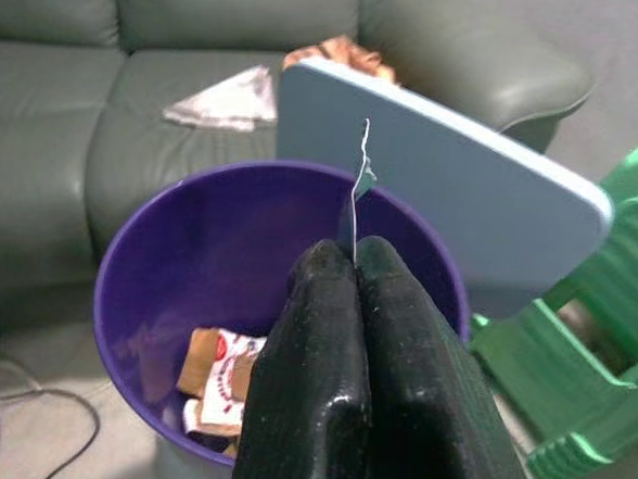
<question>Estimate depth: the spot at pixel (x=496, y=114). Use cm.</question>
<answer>~70.5 centimeters.</answer>
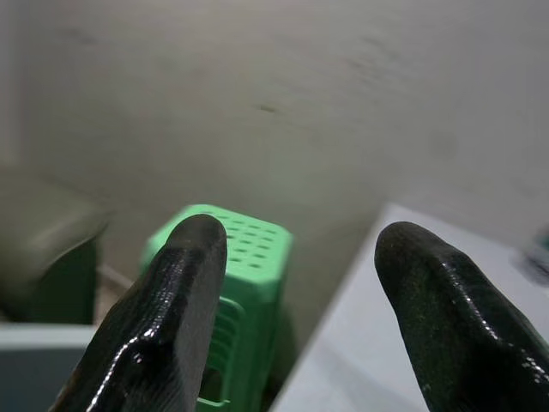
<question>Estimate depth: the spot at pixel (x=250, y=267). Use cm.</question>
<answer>~66.3 centimeters.</answer>
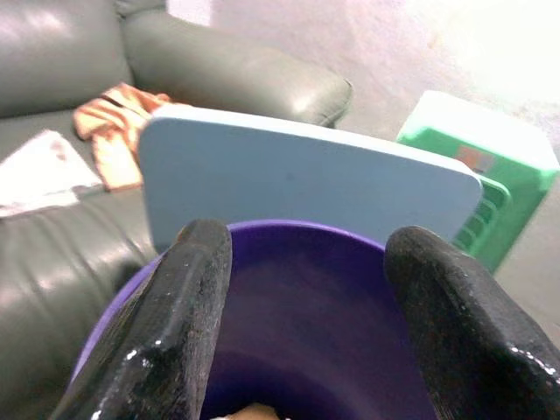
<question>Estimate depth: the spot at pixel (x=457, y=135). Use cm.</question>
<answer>~61.6 centimeters.</answer>
